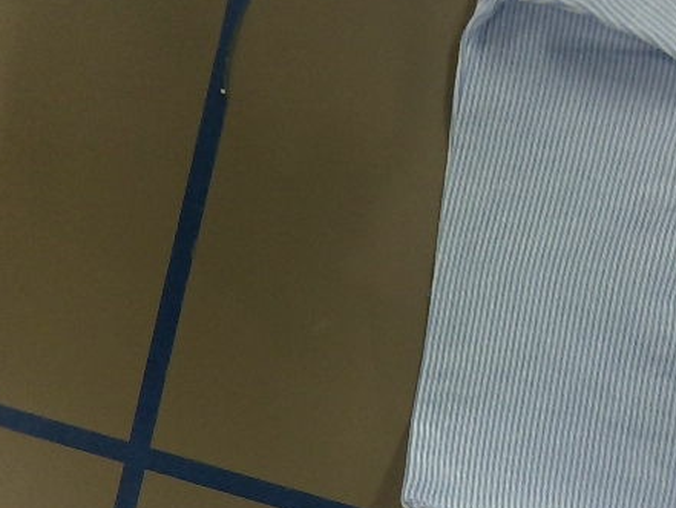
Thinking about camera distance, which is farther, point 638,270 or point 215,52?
point 215,52

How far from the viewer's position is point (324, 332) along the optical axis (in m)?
0.304

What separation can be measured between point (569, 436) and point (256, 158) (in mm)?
174

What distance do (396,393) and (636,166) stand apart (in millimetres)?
135

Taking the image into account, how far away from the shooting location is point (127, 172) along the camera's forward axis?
12.40 inches

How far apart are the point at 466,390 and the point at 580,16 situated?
0.157 metres

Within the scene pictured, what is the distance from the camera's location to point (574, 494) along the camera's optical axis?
28.2cm

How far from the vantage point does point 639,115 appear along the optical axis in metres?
0.276

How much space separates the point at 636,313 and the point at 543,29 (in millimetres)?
120

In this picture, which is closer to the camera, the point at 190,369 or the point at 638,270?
the point at 638,270

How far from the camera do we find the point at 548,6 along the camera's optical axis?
0.281 meters

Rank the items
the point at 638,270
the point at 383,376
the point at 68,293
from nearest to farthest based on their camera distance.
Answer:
the point at 638,270, the point at 383,376, the point at 68,293

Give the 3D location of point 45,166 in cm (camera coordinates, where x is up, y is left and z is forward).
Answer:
(3.8, 12.7, 32.2)

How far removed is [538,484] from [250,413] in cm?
12.4

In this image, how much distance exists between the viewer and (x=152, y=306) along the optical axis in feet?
1.031

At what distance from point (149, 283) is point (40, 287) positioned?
50 millimetres

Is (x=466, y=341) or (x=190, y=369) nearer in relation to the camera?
(x=466, y=341)

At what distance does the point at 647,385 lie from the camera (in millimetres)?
277

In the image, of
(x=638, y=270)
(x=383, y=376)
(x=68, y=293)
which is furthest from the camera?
(x=68, y=293)

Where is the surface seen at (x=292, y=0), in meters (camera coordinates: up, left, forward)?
(0.106, 0.019, 0.302)

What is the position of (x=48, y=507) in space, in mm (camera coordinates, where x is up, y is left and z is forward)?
(-112, 128, 325)

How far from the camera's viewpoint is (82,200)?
319 mm

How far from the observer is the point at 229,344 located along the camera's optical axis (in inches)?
12.23
